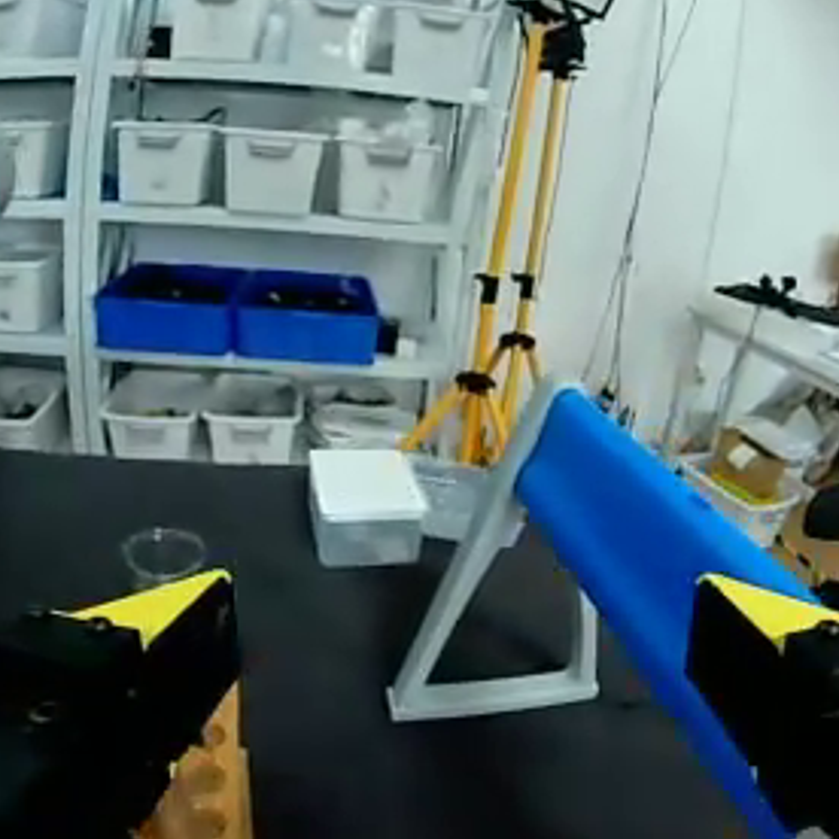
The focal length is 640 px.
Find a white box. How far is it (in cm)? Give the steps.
Pixel: (366, 497)
Edges: (311, 509), (427, 509)
Size in the image = 427 - 311 = 116 px
Actual size ≈ 11.0 cm
Distance from the camera = focal length × actual size / size in the image = 640 × 11.0 / 116 = 60.7 cm
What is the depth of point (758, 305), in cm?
213.8
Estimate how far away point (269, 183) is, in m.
1.64
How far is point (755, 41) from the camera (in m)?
2.50
